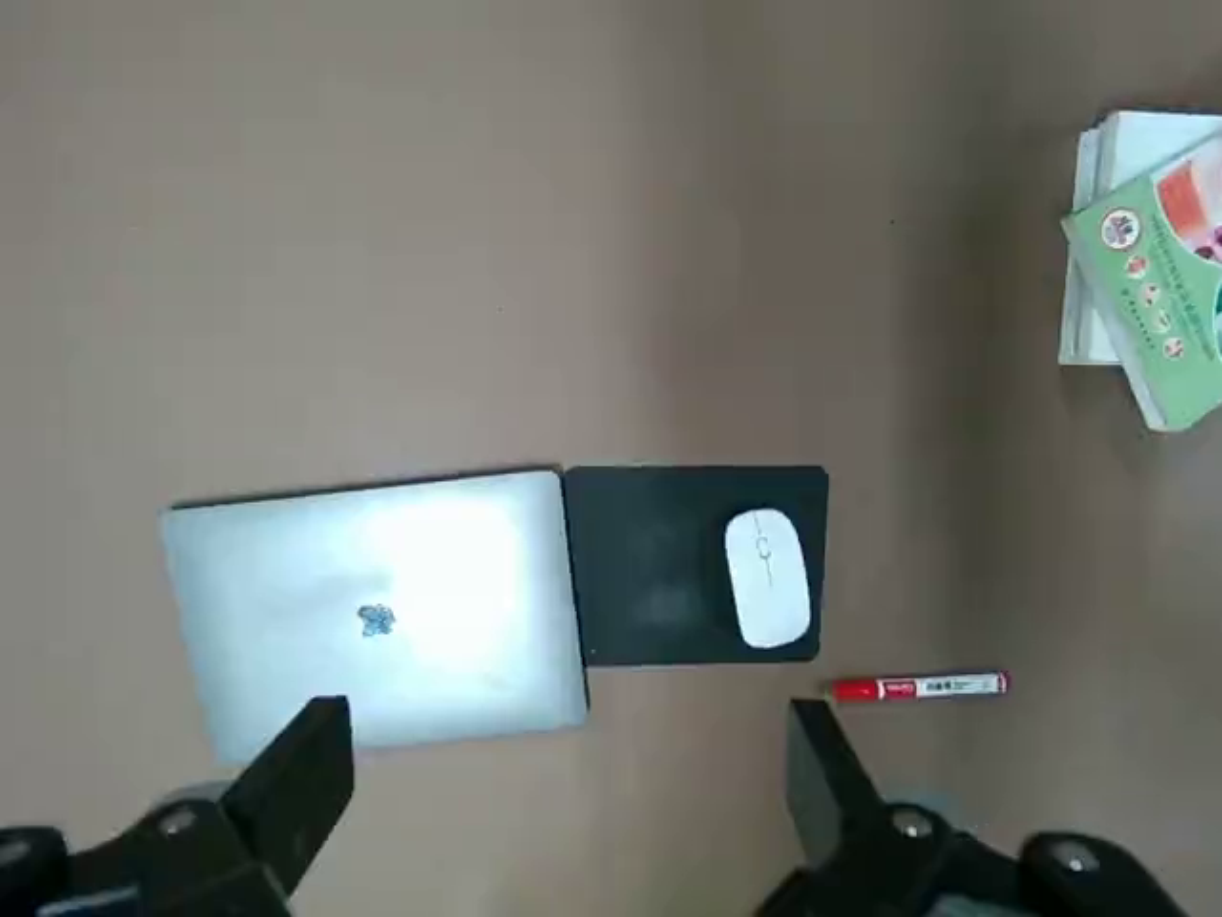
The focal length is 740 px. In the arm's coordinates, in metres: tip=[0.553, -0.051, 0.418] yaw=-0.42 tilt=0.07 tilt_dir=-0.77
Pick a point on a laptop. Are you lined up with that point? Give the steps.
Laptop: pixel (417, 600)
Going straight down, the gripper lands at: (578, 453)
Gap right in the picture ≈ -0.127 m
Gap up in the picture ≈ -0.113 m
Picture right, in the arm's axes = (cos(yaw), sin(yaw)) = (cos(-0.42), sin(-0.42)) = (0.913, -0.408)
Picture up, in the arm's axes = (-sin(yaw), cos(yaw)) = (0.408, 0.913)
Move = gap right * picture right + gap up * picture up = -0.127 * (0.913, -0.408) + (-0.113) * (0.408, 0.913) = (-0.162, -0.051) m
New position = tip + move = (0.553, -0.051) + (-0.162, -0.051) = (0.391, -0.102) m
Distance to move = sqrt((-0.162)^2 + (-0.051)^2) = 0.170 m
Lined up (within 0.02 m)? 0.170 >= 0.02, so no
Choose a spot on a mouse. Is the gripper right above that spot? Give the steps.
Mouse: pixel (766, 562)
Going straight down, the gripper lands at: (578, 453)
Gap right in the picture ≈ 0.143 m
Gap up in the picture ≈ -0.084 m
Picture right, in the arm's axes = (cos(yaw), sin(yaw)) = (cos(-0.42), sin(-0.42)) = (0.913, -0.408)
Picture up, in the arm's axes = (-sin(yaw), cos(yaw)) = (0.408, 0.913)
Move = gap right * picture right + gap up * picture up = 0.143 * (0.913, -0.408) + (-0.084) * (0.408, 0.913) = (0.096, -0.135) m
New position = tip + move = (0.553, -0.051) + (0.096, -0.135) = (0.649, -0.186) m
Distance to move = sqrt(0.096^2 + (-0.135)^2) = 0.166 m
Lined up (within 0.02 m)? 0.166 >= 0.02, so no
